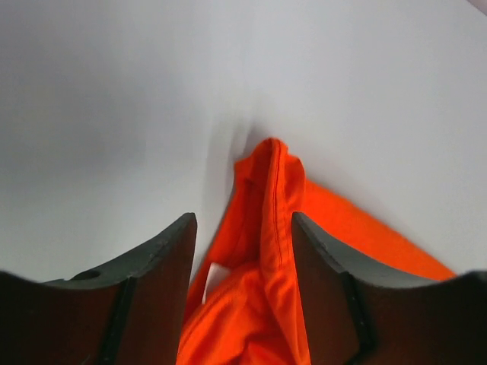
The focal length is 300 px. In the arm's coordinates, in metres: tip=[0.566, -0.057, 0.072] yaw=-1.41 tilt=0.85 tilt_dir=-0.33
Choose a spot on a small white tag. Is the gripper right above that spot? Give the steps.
Small white tag: at (217, 273)
Where the gripper would land: (198, 196)
Error right in the image: about 0.009 m
Error up in the image: about -0.055 m
Image right, in the arm's axes = (cos(yaw), sin(yaw)) = (cos(-1.41), sin(-1.41)) = (0.160, -0.987)
Image up, in the arm's axes = (-sin(yaw), cos(yaw)) = (0.987, 0.160)
Move = error right * image right + error up * image up = 0.009 * (0.160, -0.987) + (-0.055) * (0.987, 0.160) = (-0.053, -0.018) m
Goal = tip + move = (0.566, -0.057) + (-0.053, -0.018) = (0.513, -0.075) m
Length of the move = sqrt((-0.053)^2 + (-0.018)^2) = 0.056 m
Lined up (within 0.02 m)? 0.056 >= 0.02, so no
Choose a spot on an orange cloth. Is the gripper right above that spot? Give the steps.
Orange cloth: at (249, 322)
Where the gripper would land: (198, 196)
Error right in the image: about 0.030 m
Error up in the image: about -0.096 m
Image right, in the arm's axes = (cos(yaw), sin(yaw)) = (cos(-1.41), sin(-1.41)) = (0.160, -0.987)
Image up, in the arm's axes = (-sin(yaw), cos(yaw)) = (0.987, 0.160)
Move = error right * image right + error up * image up = 0.030 * (0.160, -0.987) + (-0.096) * (0.987, 0.160) = (-0.090, -0.045) m
Goal = tip + move = (0.566, -0.057) + (-0.090, -0.045) = (0.476, -0.102) m
Length of the move = sqrt((-0.090)^2 + (-0.045)^2) = 0.101 m
Lined up (within 0.02 m)? 0.101 >= 0.02, so no
